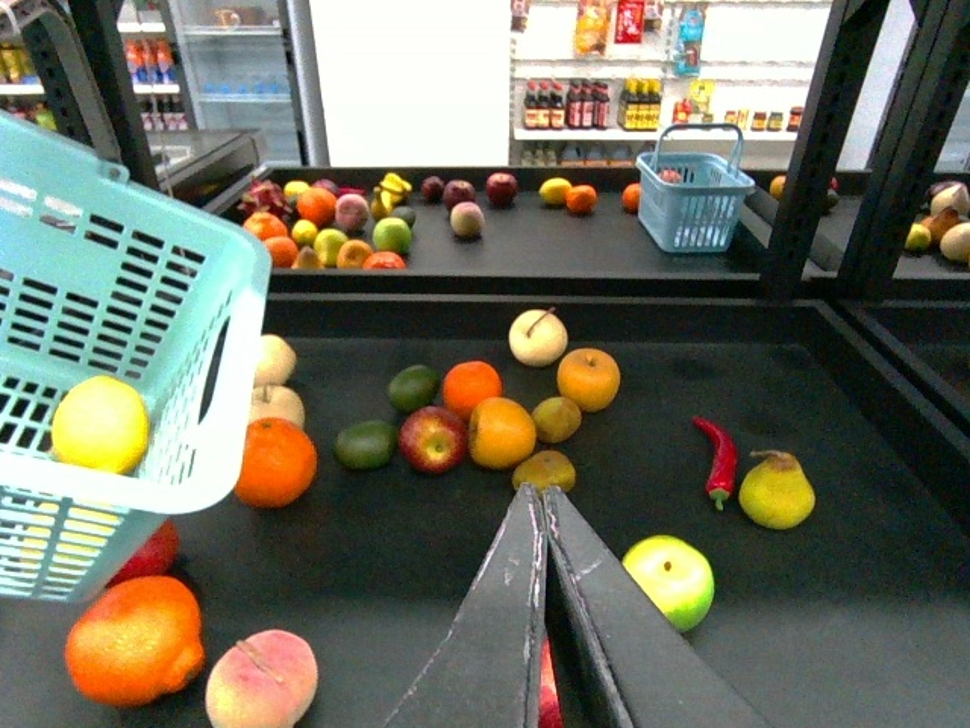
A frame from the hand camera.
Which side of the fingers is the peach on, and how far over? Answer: 17.4 cm left, approximately.
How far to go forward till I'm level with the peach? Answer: 19.0 cm more.
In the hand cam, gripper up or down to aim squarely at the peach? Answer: Shift down.
